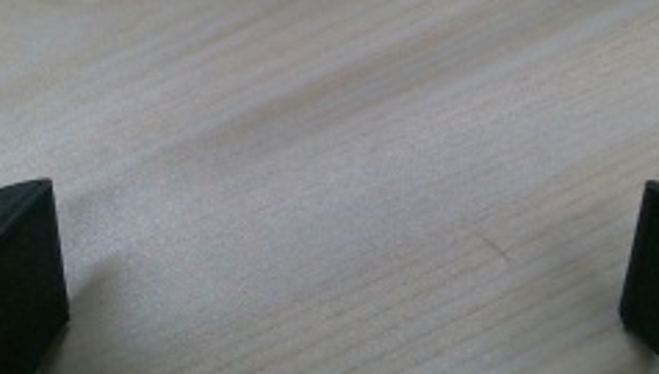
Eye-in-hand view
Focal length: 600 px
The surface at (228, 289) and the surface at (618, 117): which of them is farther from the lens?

The surface at (618, 117)

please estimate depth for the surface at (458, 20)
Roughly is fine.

Approx. 182 mm

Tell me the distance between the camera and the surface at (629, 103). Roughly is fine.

Approx. 171 mm

